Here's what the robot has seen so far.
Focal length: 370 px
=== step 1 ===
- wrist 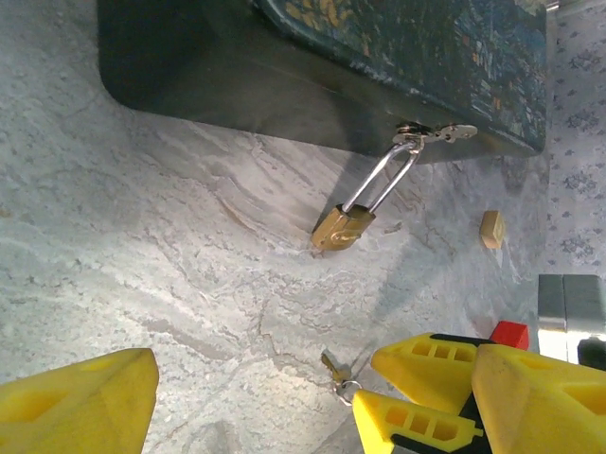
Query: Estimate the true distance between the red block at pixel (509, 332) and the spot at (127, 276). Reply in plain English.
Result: The Euclidean distance from the red block at pixel (509, 332) to the spot at (127, 276) measures 16.2 inches.
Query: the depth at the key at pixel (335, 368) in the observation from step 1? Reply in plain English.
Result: The distance between the camera and the key at pixel (335, 368) in the observation from step 1 comes out to 8.7 inches.
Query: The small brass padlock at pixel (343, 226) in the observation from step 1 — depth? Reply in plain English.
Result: Along the camera's viewing axis, the small brass padlock at pixel (343, 226) in the observation from step 1 is 7.7 inches out.
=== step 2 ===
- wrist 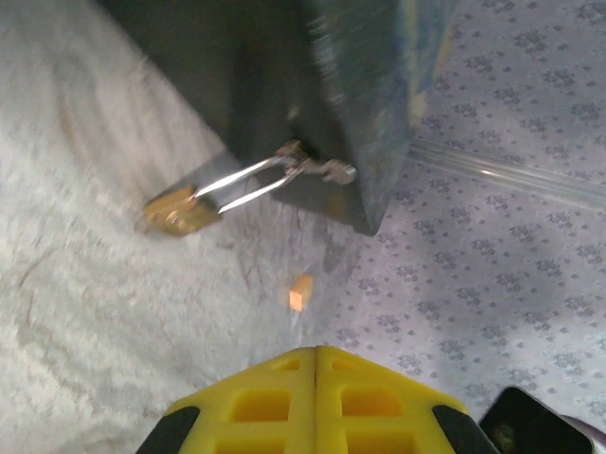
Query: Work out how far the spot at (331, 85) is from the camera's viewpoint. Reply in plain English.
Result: The spot at (331, 85) appears at a camera distance of 4.5 inches.
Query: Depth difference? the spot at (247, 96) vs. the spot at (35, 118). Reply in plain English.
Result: Subtracting the depth of the spot at (35, 118) from that of the spot at (247, 96) gives 1.0 inches.
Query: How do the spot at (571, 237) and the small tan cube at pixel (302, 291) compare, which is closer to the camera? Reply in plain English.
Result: Of the spot at (571, 237) and the small tan cube at pixel (302, 291), nearest the camera position is the small tan cube at pixel (302, 291).
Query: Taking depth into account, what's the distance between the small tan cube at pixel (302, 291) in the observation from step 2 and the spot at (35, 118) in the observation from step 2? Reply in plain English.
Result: The small tan cube at pixel (302, 291) in the observation from step 2 and the spot at (35, 118) in the observation from step 2 are 12.6 inches apart.
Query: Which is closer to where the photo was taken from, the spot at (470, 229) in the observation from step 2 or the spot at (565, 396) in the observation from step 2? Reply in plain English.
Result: Of the spot at (470, 229) in the observation from step 2 and the spot at (565, 396) in the observation from step 2, the camera is closer to the spot at (565, 396) in the observation from step 2.
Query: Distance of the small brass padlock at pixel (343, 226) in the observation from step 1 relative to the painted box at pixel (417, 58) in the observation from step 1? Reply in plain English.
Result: The direct distance between the painted box at pixel (417, 58) in the observation from step 1 and the small brass padlock at pixel (343, 226) in the observation from step 1 works out to 3.8 inches.
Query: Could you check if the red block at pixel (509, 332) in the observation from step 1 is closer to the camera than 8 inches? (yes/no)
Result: no
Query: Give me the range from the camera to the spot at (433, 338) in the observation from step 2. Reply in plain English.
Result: The camera is separated from the spot at (433, 338) in the observation from step 2 by 27.3 inches.
